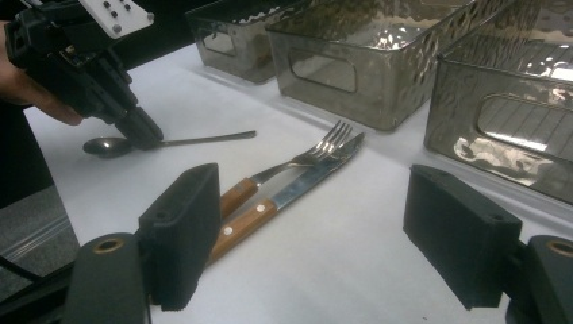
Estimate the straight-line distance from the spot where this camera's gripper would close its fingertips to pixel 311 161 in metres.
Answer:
0.13

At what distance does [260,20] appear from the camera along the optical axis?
0.34m

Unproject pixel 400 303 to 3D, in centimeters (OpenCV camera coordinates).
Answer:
(6.1, 7.5, 15.5)

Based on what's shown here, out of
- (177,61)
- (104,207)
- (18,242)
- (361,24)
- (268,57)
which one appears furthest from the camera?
(18,242)

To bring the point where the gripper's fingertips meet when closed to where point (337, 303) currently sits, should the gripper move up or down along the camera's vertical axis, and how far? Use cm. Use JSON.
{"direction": "down", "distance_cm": 7.1}

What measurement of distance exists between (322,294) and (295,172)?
10.5 centimetres

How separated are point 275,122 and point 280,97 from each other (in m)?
0.05

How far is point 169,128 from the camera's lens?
1.087 feet

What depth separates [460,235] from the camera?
7.5cm

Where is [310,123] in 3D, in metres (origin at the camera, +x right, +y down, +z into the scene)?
(0.024, -0.039, 0.296)

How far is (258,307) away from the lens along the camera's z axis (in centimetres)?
16.6

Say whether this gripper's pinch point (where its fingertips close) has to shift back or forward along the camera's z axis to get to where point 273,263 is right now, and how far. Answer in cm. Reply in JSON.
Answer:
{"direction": "forward", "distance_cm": 7.2}

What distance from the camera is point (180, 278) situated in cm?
6.7

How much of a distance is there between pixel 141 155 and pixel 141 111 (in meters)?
0.04

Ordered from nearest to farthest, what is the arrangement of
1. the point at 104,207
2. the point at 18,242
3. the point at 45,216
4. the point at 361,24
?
the point at 104,207 < the point at 361,24 < the point at 18,242 < the point at 45,216

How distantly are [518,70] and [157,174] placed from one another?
384mm

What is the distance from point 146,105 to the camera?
0.38 m

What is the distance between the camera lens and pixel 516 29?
29.3cm

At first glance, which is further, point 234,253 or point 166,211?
point 234,253

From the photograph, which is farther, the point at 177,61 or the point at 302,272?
the point at 177,61

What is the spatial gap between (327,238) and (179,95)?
300 millimetres

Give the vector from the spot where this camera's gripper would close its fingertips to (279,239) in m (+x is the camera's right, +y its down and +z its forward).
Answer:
(-0.014, 0.046, 0.085)

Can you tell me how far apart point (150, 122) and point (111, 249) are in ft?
0.86

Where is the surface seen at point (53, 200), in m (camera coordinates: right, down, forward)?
(-1.098, 0.182, 1.375)

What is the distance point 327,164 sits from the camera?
0.783 feet

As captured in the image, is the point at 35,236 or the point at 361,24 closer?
the point at 361,24

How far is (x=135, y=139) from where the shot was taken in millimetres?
292
